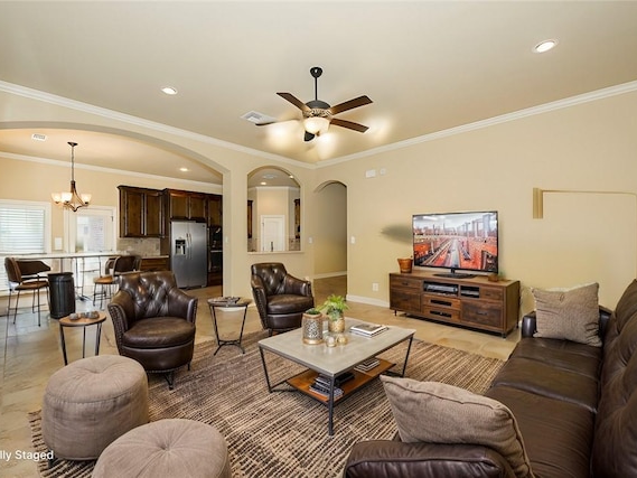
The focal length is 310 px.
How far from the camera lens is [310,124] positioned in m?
2.97

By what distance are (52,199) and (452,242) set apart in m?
7.57

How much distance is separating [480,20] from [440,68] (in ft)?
2.10

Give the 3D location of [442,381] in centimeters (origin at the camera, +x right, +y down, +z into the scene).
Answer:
(108, 124, 271)

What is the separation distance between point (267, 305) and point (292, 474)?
84.0 inches

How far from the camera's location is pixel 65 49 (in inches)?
101

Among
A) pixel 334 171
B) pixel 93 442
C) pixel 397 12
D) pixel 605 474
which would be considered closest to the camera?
pixel 605 474

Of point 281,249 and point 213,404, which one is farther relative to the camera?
point 281,249

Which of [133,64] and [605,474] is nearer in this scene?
[605,474]

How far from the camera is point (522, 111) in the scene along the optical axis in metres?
4.03

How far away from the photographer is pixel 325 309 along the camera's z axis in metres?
2.58

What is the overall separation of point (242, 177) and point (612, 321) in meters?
4.95

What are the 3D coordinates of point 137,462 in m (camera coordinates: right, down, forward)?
(-0.71, 0.87, 1.17)

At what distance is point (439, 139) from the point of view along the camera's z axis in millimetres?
4834

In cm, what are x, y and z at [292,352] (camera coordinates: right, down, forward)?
(-19, 82, 222)

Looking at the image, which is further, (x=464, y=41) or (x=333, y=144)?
(x=333, y=144)

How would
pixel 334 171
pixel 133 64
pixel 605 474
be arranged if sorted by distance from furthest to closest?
pixel 334 171 > pixel 133 64 > pixel 605 474

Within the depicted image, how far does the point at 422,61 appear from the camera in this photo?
2.84 m

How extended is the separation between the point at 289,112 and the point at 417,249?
112 inches

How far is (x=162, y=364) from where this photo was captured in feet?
8.27

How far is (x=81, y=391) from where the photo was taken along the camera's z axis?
1619 millimetres

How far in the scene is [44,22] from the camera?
2.25 m

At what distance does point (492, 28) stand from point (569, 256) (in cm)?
284
